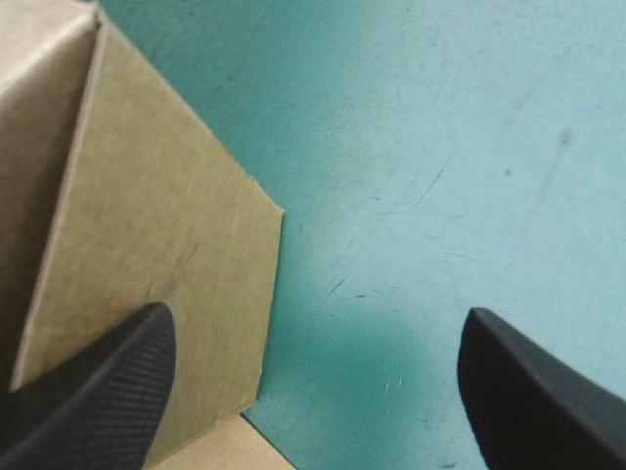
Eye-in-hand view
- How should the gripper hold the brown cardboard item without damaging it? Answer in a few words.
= Grip it gently to avoid crushing.
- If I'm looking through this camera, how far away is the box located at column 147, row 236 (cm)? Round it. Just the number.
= 12
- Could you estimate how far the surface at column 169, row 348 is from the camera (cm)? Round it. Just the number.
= 12
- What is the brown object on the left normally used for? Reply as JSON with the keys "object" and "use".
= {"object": "cardboard box", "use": "storing or shipping things"}
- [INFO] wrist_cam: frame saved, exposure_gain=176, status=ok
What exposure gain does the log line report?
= The log line reports an exposure gain of 176.
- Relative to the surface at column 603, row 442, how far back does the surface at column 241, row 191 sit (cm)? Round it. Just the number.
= 13
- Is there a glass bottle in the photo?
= No, there is no glass bottle in view.
